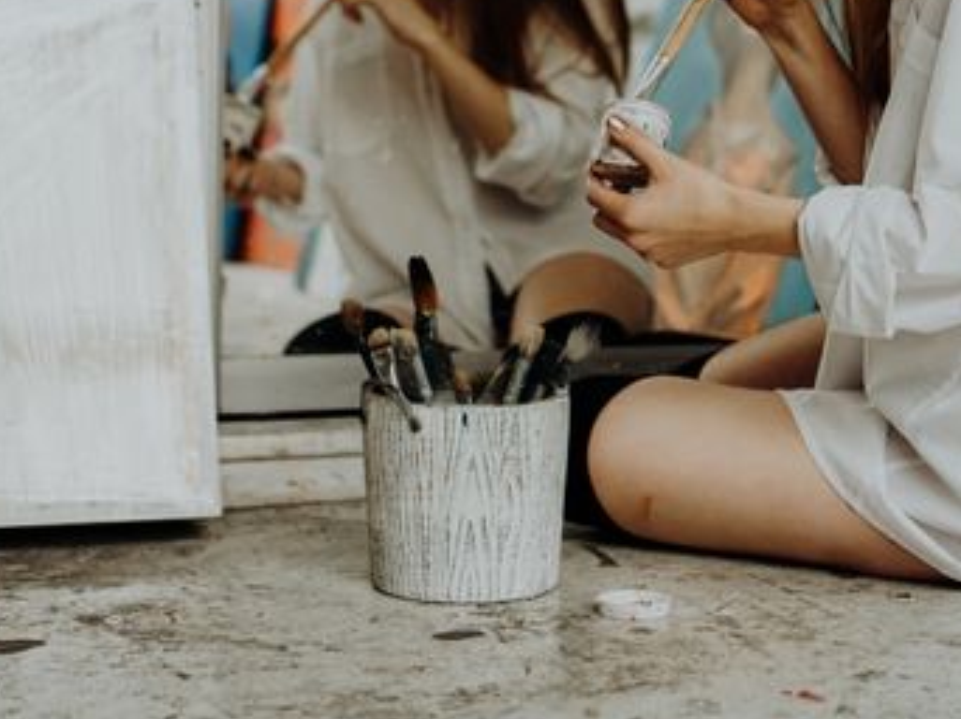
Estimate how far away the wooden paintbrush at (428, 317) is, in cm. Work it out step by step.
Edge pixels: (414, 255), (443, 392)
Real size parallel to the image plane ≈ 15.9 cm
Size in the image = √((443 - 414)² + (392 - 255)²) = 140 px
Focal length ≈ 2060 px
Distance = focal length × real size / size in the image = 2060 × 15.9 / 140 = 234.0 cm
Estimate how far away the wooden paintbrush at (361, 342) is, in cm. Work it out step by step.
Edge pixels: (346, 299), (379, 374)
Real size parallel to the image plane ≈ 9.4 cm
Size in the image = √((379 - 346)² + (374 - 299)²) = 82 px
Distance = focal length × real size / size in the image = 2060 × 9.4 / 82 = 236.1 cm
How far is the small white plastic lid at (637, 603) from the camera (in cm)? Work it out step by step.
Edge pixels: (592, 602), (671, 608)
Real size parallel to the image plane ≈ 8.8 cm
Size in the image = √((671 - 592)² + (608 - 602)²) = 79 px
Distance = focal length × real size / size in the image = 2060 × 8.8 / 79 = 229.5 cm
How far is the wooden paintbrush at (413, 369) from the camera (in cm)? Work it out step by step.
Edge pixels: (398, 329), (422, 403)
Real size parallel to the image plane ≈ 8.6 cm
Size in the image = √((422 - 398)² + (403 - 329)²) = 78 px
Distance = focal length × real size / size in the image = 2060 × 8.6 / 78 = 227.1 cm
